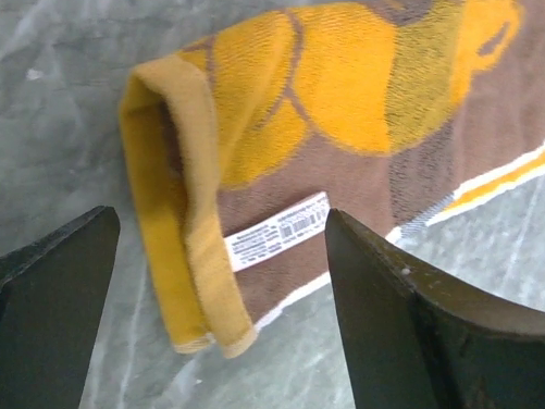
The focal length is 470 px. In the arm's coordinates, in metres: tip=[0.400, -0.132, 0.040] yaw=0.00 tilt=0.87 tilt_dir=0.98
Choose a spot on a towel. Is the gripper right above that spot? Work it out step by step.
Towel: at (383, 108)
Where the gripper would land: (195, 203)
Error right in the image ~ 0.103 m
Error up in the image ~ 0.028 m
Image right, in the arm's axes = (cos(yaw), sin(yaw)) = (cos(0.00), sin(0.00)) = (1.000, 0.000)
Image up, in the arm's axes = (-sin(yaw), cos(yaw)) = (0.000, 1.000)
Move = error right * image right + error up * image up = 0.103 * (1.000, 0.000) + 0.028 * (0.000, 1.000) = (0.103, 0.028) m
New position = tip + move = (0.400, -0.132) + (0.103, 0.028) = (0.503, -0.104) m
Distance to move = sqrt(0.103**2 + 0.028**2) = 0.107 m
Lined up (within 0.02 m)? 0.107 >= 0.02, so no
